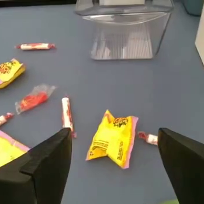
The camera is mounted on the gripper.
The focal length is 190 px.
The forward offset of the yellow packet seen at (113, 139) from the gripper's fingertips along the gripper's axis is 0.12 m.
